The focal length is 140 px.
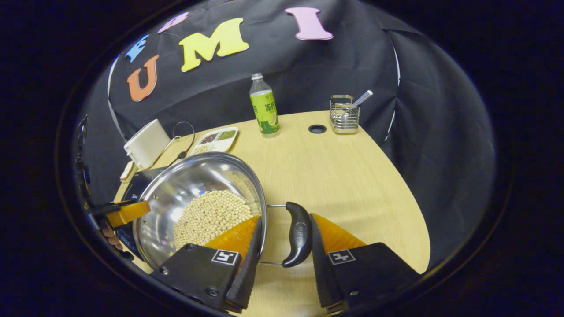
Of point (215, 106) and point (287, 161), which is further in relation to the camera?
point (215, 106)

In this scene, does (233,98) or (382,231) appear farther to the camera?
(233,98)

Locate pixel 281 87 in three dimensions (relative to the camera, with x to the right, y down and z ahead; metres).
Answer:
(-0.005, -0.348, 0.509)

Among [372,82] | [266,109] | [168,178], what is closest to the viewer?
[168,178]

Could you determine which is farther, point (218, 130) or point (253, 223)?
point (218, 130)

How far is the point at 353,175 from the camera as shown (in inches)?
10.05

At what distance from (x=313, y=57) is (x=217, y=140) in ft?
1.688

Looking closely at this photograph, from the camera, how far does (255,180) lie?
0.570ft

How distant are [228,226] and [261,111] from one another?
28.9 cm

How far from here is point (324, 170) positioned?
0.279 m

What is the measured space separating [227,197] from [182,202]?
4.37 inches

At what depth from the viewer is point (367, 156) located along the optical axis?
0.286 meters

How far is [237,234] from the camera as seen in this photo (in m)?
0.103

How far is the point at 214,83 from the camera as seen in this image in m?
0.466

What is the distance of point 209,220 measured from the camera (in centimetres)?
19.9

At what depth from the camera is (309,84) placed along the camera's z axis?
0.497 m

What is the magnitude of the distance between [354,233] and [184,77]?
0.791m

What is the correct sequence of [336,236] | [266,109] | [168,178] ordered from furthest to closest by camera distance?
1. [266,109]
2. [168,178]
3. [336,236]

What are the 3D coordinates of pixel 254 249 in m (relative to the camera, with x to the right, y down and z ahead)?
(-0.022, 0.076, 0.088)

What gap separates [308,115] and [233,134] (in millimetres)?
286

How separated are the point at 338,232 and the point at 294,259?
47 millimetres

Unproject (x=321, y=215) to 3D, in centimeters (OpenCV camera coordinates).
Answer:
(6.1, 9.7, 20.5)

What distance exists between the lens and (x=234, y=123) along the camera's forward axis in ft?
2.007
